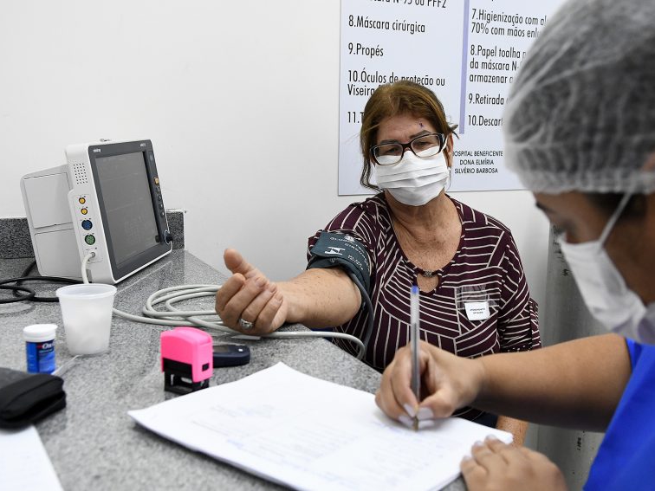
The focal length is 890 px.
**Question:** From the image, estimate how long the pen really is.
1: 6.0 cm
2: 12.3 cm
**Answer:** 2: 12.3 cm

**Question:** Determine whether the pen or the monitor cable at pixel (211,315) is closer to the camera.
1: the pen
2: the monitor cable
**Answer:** 1: the pen

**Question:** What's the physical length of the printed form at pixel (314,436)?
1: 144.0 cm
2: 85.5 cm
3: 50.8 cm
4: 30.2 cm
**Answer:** 4: 30.2 cm

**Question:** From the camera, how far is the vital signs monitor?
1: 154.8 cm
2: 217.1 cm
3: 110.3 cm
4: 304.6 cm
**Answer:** 3: 110.3 cm

